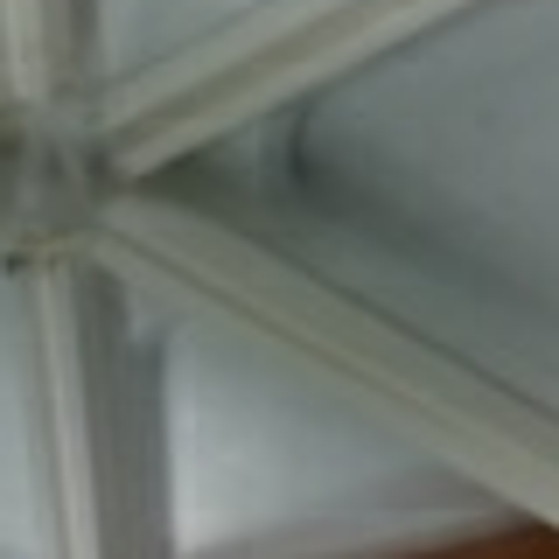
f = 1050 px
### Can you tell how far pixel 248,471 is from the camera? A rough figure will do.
approximately 156 mm

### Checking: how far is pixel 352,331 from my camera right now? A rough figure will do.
approximately 127 mm

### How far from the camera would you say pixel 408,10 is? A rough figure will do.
approximately 107 mm

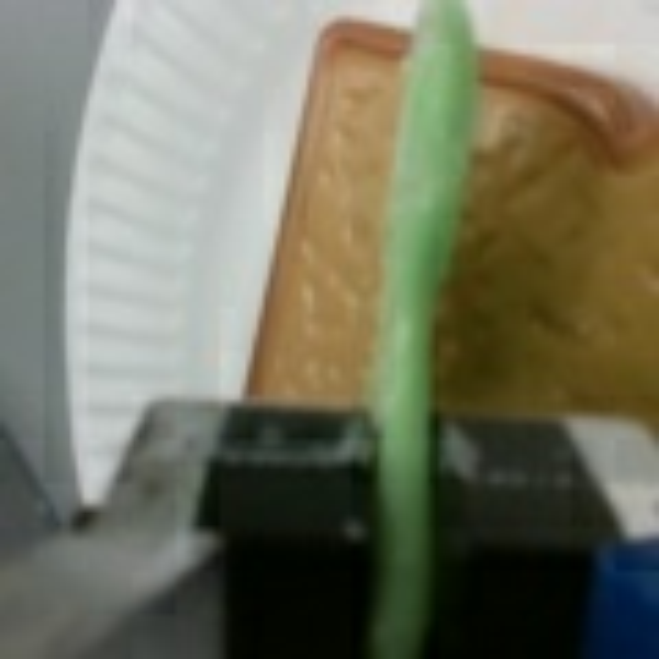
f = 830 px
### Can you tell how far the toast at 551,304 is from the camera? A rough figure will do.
approximately 108 mm

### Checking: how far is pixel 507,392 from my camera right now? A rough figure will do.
approximately 113 mm

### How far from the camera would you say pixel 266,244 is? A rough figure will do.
approximately 165 mm

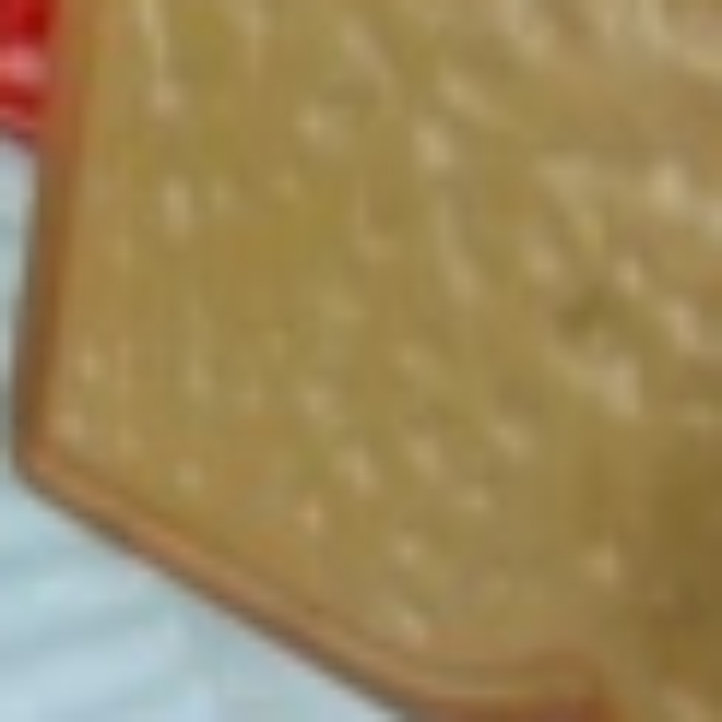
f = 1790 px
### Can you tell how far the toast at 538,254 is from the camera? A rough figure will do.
approximately 105 mm

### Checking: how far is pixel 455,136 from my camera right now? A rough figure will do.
approximately 108 mm

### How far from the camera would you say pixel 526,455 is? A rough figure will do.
approximately 107 mm

